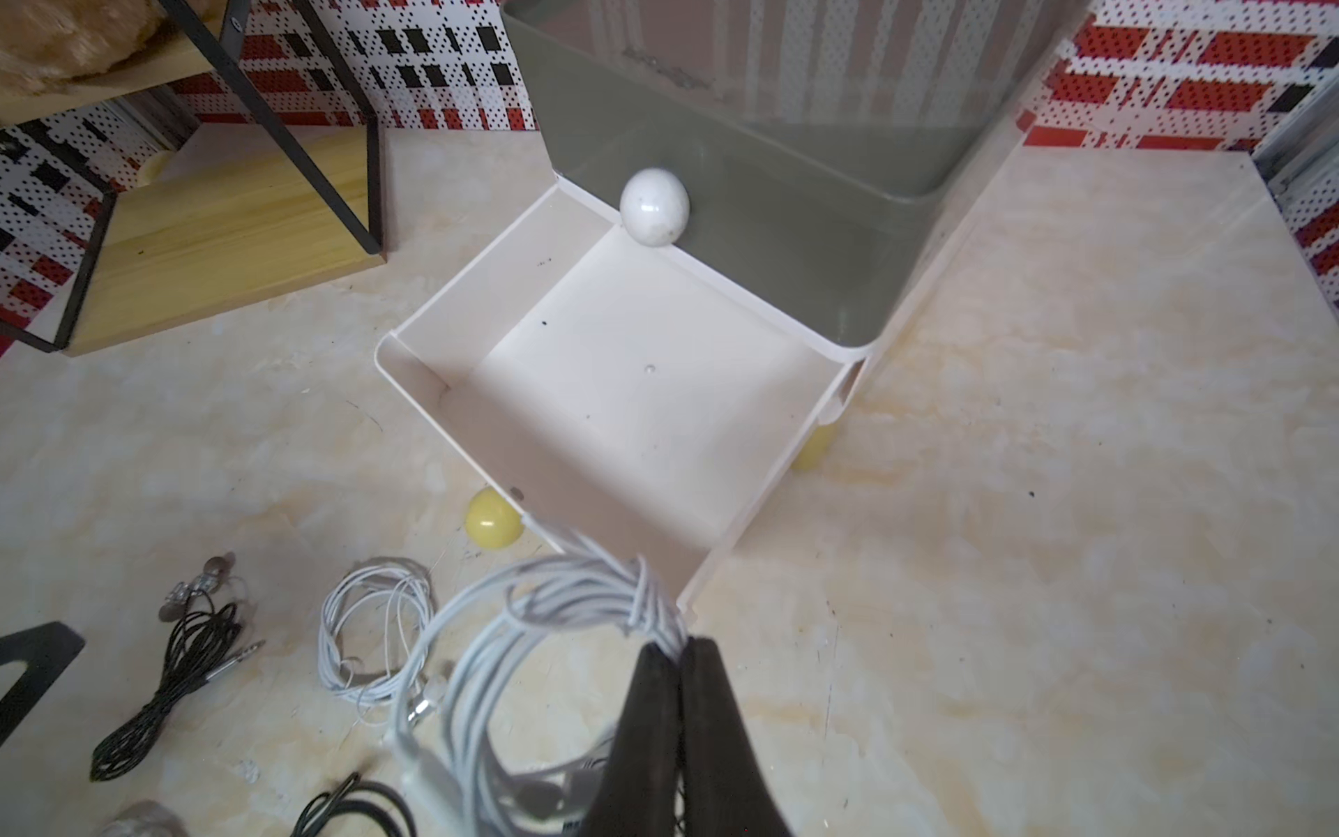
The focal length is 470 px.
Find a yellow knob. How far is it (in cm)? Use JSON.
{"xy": [495, 527], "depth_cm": 22.2}
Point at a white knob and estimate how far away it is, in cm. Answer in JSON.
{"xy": [653, 204], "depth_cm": 18.9}
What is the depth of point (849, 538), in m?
0.31
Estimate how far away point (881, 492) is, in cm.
32.5
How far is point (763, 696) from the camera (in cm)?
27.8
